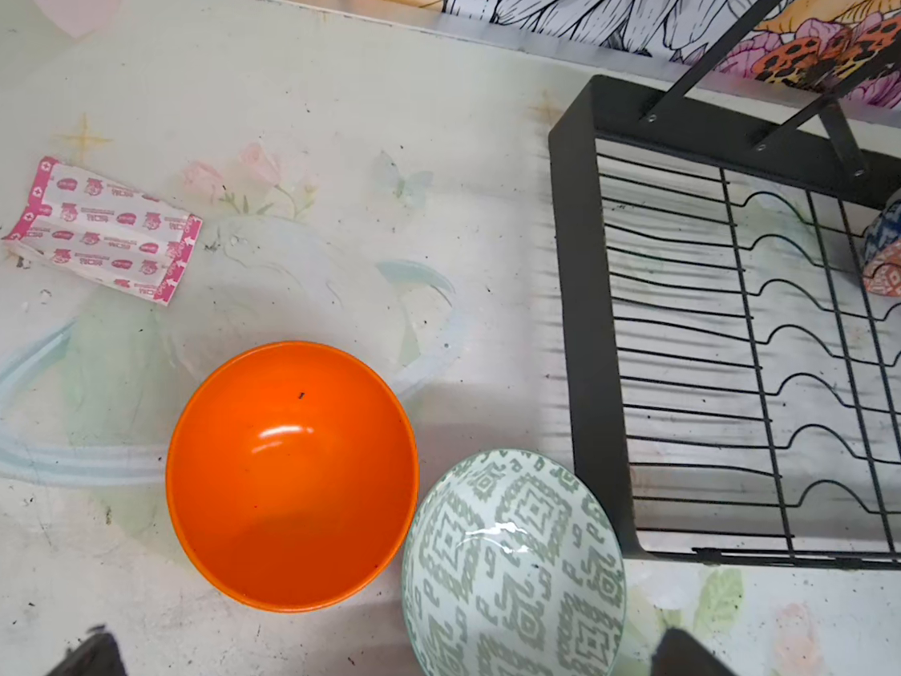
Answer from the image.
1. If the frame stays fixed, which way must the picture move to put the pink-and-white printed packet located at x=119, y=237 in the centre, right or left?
right
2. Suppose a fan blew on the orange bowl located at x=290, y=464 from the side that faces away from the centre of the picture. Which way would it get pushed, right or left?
right
